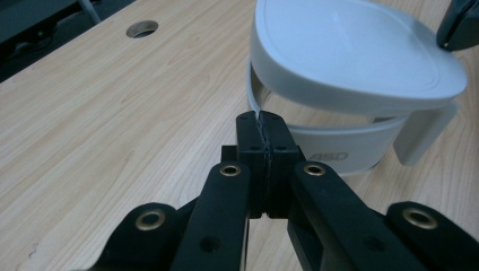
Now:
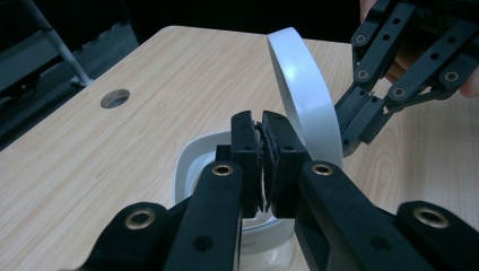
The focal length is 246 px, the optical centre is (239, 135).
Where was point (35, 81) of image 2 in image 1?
[52, 29]
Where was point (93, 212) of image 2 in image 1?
[117, 136]
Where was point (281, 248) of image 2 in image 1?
hidden
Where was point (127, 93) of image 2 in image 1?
[154, 25]
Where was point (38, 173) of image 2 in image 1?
[60, 94]
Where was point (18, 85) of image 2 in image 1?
[34, 31]
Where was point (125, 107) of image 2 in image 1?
[154, 38]
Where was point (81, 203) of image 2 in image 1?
[105, 126]
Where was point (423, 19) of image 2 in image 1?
out of view
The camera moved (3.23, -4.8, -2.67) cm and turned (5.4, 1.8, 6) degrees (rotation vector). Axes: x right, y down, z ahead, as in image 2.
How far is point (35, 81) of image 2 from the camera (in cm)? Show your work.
Match in image 1: (52, 29)
Lens distortion: small
With the camera's turn undone = (52, 29) rotated by (-5.4, -1.8, -6) degrees = (37, 73)
Disparity in y = 73 − 81 = -8 px, too small to triangulate
Depth ≈ 171.7 cm
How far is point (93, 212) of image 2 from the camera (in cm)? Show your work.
Match in image 1: (117, 136)
Lens distortion: small
With the camera's turn undone = (117, 136) rotated by (-5.4, -1.8, -6) degrees = (108, 173)
Disparity in y = 173 − 212 = -39 px
Pixels from centre = 173 − 135 = 38 px
Depth = (focal length × move down − pixels from centre × move ahead) ÷ disparity = (246 × (-4.8) − 38 × (-2.67)) ÷ (-39) = (-1180.8 − (-101.46)) ÷ (-39) = -1079.34 ÷ (-39) = 27.7 cm
